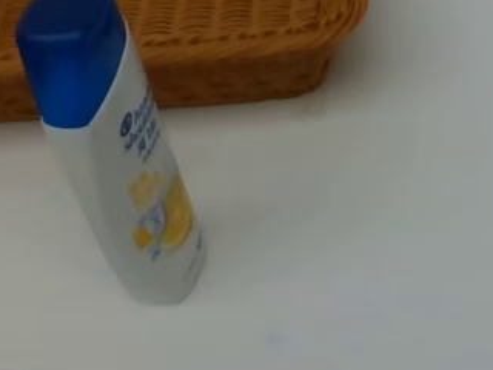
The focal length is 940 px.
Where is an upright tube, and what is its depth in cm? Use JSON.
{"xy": [117, 158], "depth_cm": 39.3}
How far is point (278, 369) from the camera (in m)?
0.45
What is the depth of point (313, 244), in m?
0.50
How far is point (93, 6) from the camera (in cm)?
37.0
